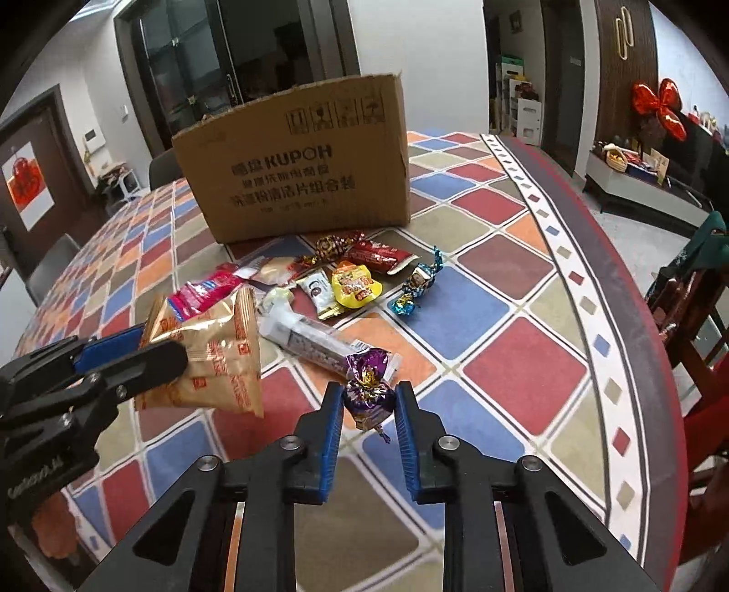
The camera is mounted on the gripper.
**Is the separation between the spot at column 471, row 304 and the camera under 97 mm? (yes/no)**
no

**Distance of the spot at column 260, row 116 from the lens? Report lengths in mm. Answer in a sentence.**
The spot at column 260, row 116 has a depth from the camera of 182 mm.

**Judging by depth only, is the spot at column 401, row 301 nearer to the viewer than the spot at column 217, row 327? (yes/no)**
no

